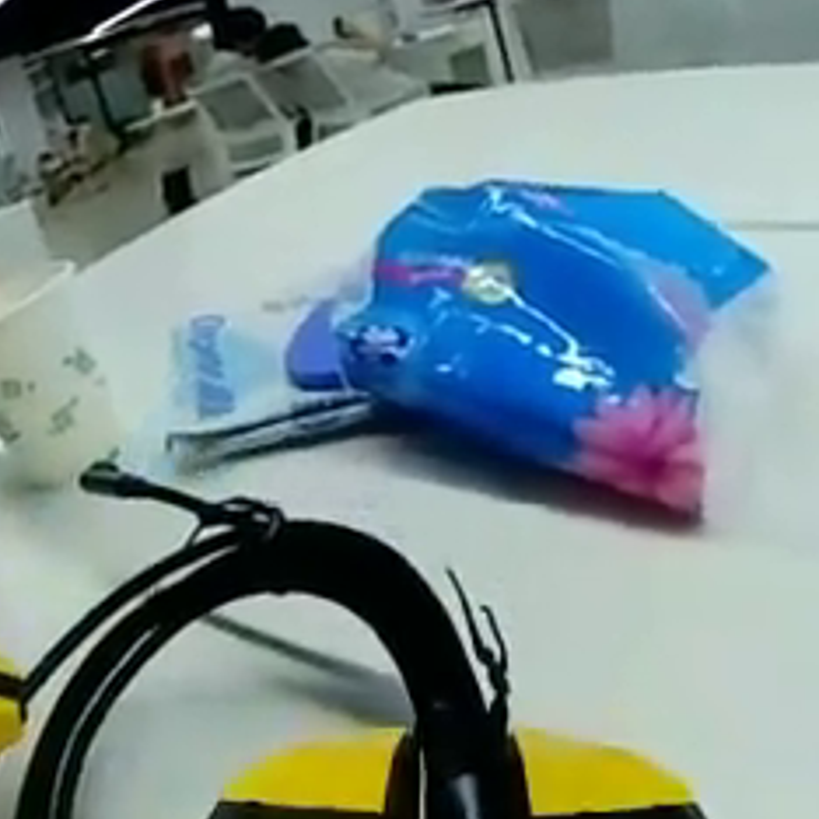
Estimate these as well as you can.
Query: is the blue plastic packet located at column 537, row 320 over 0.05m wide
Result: Yep.
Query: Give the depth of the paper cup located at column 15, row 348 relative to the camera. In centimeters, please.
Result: Roughly 26.5cm from the viewpoint.
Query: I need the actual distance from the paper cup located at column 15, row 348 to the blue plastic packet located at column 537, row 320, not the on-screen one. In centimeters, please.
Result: 20.8cm or so.
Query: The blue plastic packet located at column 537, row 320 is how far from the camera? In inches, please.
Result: Roughly 8.6in.
